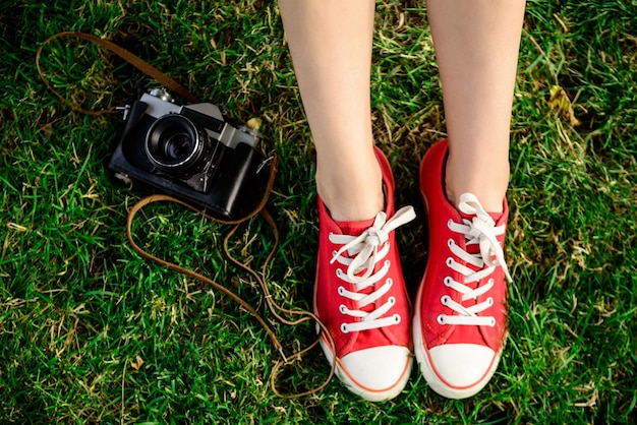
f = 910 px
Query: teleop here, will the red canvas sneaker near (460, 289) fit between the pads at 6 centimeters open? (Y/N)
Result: N
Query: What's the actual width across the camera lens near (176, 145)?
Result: 6.2 centimeters
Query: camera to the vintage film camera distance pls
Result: 85.8 centimeters
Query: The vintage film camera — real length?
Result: 14.4 centimeters
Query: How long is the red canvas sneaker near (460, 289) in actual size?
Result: 24.2 centimeters
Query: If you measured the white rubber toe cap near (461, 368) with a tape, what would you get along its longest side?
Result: 7.1 centimeters
